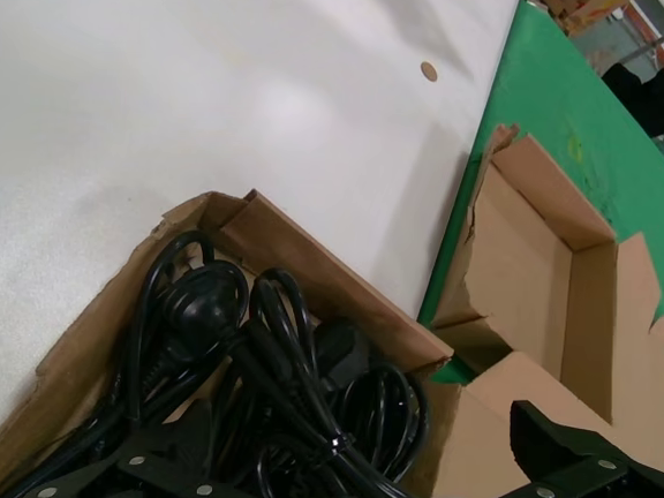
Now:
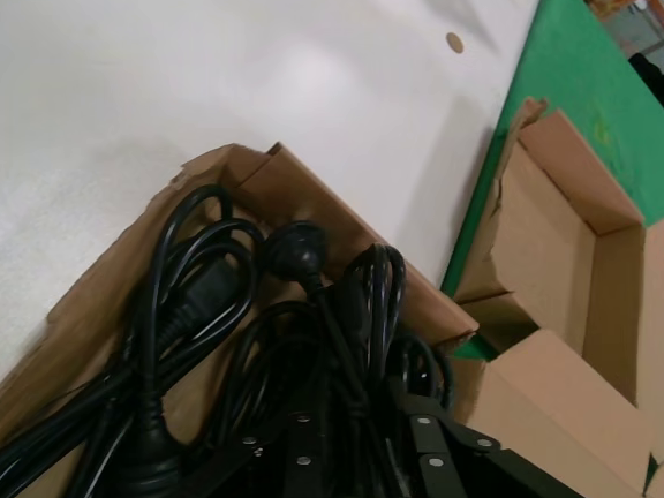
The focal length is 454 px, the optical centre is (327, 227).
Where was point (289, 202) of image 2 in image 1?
[268, 242]
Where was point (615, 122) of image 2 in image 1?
[588, 139]
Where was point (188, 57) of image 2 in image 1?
[169, 103]
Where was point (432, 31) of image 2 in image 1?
[406, 61]
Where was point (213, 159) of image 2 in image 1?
[192, 207]
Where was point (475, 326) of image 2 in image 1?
[450, 353]
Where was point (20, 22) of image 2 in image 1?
[7, 81]
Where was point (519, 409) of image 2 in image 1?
[495, 431]
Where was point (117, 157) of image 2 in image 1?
[102, 205]
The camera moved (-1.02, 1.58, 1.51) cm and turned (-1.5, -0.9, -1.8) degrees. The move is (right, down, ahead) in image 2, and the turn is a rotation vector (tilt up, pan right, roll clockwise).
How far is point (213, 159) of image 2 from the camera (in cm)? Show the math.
Same point in image 1: (192, 207)
Lens distortion: small
Without the rotation = (192, 207) rotated by (1.5, 0.9, 1.8) degrees = (200, 191)
Disparity in y = 191 - 159 = 32 px
Pixels from centre = 191 - 227 = -36 px
Depth = (focal length · move down - pixels from centre · move ahead) / disparity = (454 · 1.58 - (-36) · 1.51) / 32 = (717.32 - (-54.36)) / 32 = 771.68 / 32 = 24.1 cm
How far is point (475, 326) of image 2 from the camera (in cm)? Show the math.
Same point in image 1: (450, 353)
Lens distortion: small
Without the rotation = (450, 353) rotated by (1.5, 0.9, 1.8) degrees = (453, 345)
Disparity in x = 453 - 475 = -22 px
Pixels from centre = 453 - 327 = 126 px
Depth = (focal length · move right - pixels from centre · move ahead) / disparity = (454 · (-1.02) - 126 · 1.51) / (-22) = (-463.08 - 190.26) / (-22) = -653.34 / (-22) = 29.7 cm
